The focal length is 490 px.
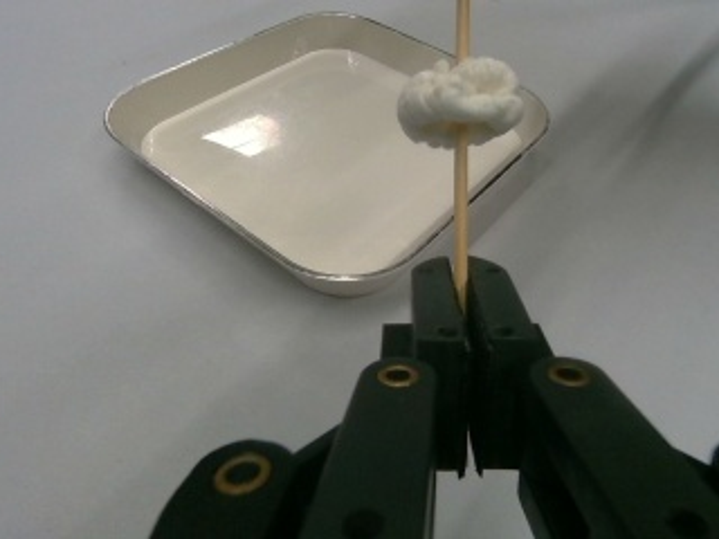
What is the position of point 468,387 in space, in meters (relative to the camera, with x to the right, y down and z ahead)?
(0.018, 0.020, 0.080)

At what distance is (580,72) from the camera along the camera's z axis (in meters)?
0.276

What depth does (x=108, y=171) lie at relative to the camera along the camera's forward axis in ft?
0.692

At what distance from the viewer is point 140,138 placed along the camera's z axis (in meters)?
0.218

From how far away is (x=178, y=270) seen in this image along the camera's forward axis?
17.8 centimetres

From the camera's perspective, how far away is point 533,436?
0.067 meters

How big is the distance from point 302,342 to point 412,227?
6.4 centimetres

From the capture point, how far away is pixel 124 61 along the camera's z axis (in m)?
0.267

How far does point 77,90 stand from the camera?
0.248 m

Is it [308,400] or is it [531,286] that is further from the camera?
[531,286]

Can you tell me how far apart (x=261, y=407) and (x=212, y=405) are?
0.56 inches

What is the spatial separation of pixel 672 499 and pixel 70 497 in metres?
0.139

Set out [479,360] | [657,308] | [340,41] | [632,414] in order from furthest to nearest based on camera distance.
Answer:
1. [340,41]
2. [657,308]
3. [479,360]
4. [632,414]

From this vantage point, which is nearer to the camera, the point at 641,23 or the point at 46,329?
the point at 46,329

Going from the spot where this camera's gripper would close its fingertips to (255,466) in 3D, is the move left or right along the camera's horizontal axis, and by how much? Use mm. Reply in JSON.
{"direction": "left", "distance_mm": 33}

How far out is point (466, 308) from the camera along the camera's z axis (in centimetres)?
9.2

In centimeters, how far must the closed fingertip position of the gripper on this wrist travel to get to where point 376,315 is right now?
5.7

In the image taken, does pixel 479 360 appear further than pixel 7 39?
No

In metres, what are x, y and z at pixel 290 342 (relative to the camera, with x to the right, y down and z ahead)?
(-0.022, 0.024, 0.160)

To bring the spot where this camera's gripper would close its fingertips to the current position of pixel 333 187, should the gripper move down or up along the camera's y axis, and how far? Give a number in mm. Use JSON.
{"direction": "up", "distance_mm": 42}

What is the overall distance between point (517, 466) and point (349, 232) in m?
0.125

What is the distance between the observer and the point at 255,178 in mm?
207

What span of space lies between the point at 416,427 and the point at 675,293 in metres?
0.160

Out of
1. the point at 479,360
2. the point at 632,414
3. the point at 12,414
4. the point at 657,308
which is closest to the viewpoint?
the point at 632,414

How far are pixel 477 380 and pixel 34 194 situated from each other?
0.196m

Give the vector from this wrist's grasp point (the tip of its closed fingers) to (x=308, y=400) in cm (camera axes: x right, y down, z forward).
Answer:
(-3.5, 3.2, 3.5)

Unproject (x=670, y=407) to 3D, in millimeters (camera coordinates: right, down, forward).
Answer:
(98, 44, 145)
